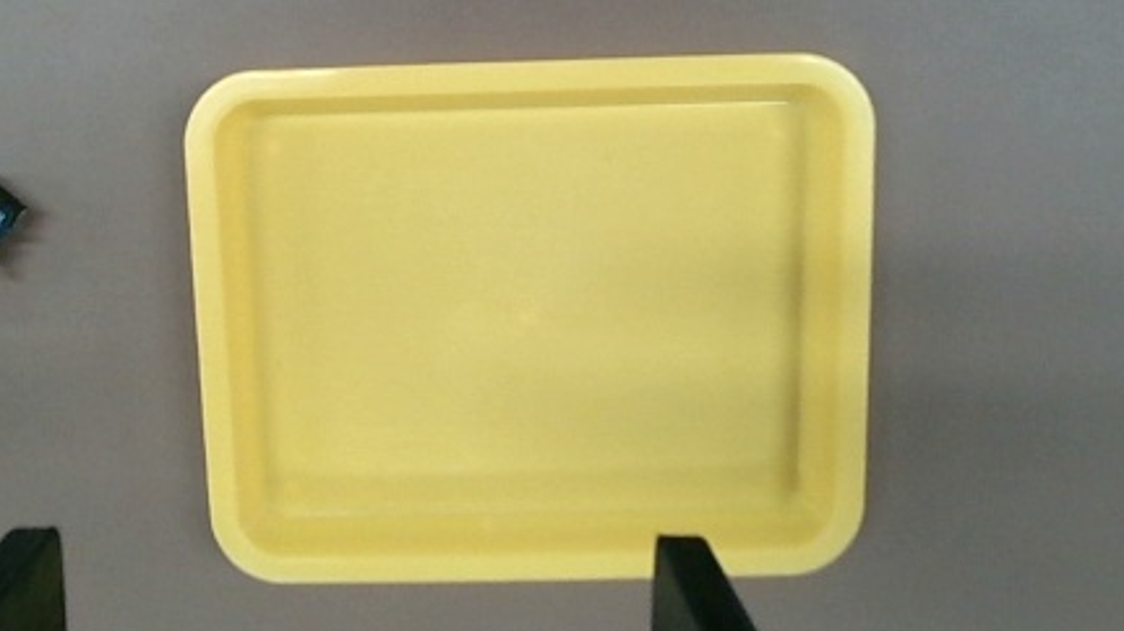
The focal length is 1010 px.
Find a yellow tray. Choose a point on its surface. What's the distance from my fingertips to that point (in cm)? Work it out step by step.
Where the fingertips would meet: pixel (370, 559), depth ~ 16.4 cm
Yellow tray: pixel (538, 311), depth ~ 52.9 cm
Forward = object depth - fingertip depth = 52.9 - 16.4 = 36.5 cm
Right of the fingertips ~ 6.4 cm
Down from the fingertips ~ 0.3 cm
Distance = sqrt(forward**2 + right**2 + down**2) = sqrt(36.5**2 + 6.4**2 + 0.3**2) = 37.1 cm
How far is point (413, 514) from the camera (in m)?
0.545
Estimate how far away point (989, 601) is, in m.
0.540
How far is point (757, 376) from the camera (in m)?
0.530
